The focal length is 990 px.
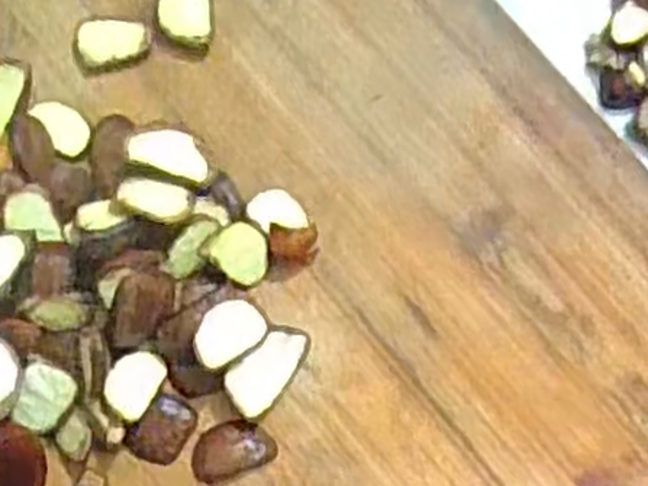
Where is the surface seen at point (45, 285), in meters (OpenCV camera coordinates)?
(-0.079, 0.012, 0.277)

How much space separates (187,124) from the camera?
0.976 ft

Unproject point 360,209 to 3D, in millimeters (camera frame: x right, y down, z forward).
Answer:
(10, -10, 292)

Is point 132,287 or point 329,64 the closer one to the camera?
point 132,287

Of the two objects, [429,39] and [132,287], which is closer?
[132,287]

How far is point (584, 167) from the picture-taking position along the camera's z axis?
0.292 m

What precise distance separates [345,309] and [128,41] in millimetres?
104

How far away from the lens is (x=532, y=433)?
285 millimetres

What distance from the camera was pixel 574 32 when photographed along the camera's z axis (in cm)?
31.3

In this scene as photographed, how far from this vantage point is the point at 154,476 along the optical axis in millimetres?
287

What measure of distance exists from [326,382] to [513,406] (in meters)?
0.054

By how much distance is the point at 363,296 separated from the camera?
29.0cm

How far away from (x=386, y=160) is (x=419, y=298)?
0.137 ft

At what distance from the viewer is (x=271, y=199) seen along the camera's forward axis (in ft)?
0.944

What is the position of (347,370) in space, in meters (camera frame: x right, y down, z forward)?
(0.007, 0.037, 0.289)

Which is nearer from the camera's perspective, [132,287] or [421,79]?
[132,287]

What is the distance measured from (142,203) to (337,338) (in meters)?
0.069

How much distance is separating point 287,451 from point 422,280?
64 mm

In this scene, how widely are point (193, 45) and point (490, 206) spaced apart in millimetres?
100

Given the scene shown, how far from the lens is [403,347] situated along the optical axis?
28.9 centimetres

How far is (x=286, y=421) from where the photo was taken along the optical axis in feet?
0.944
